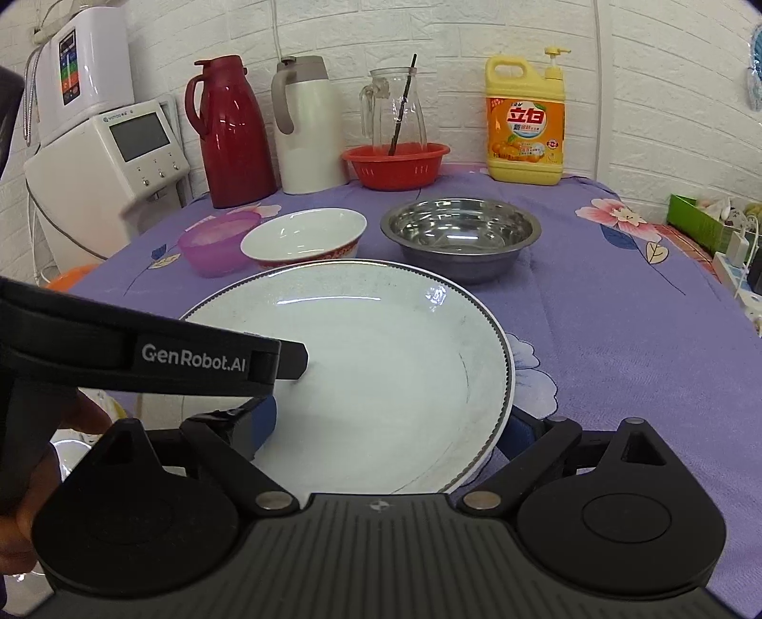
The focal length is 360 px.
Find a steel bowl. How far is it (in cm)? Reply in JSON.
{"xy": [464, 239], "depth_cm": 33.6}
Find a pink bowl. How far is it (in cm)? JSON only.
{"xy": [210, 252], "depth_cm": 32.4}
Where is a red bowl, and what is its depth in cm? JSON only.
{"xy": [414, 168], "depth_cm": 52.6}
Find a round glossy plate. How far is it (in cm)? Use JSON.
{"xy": [400, 400], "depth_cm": 14.8}
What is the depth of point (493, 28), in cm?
49.7
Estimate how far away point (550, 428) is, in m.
0.088
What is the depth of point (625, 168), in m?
0.599
